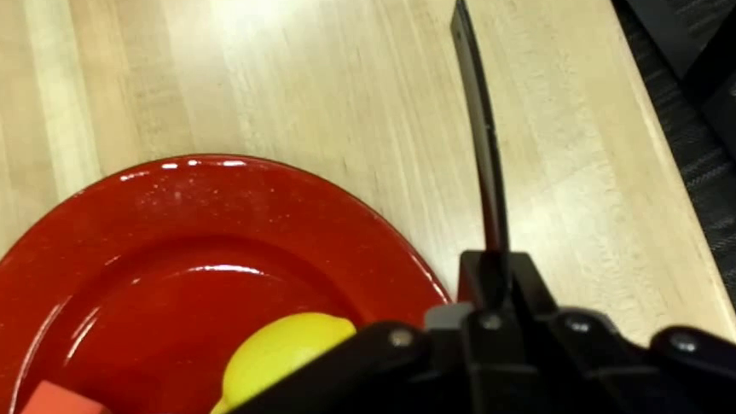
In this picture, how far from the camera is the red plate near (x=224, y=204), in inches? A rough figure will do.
12 in.
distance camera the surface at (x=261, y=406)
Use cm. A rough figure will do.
10 cm.
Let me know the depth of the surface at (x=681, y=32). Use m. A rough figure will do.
1.27 m.
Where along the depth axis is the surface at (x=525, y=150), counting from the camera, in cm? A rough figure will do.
28 cm.
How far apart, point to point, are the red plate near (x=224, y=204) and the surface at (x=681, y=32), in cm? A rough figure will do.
125 cm.
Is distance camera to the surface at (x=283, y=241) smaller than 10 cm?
No.
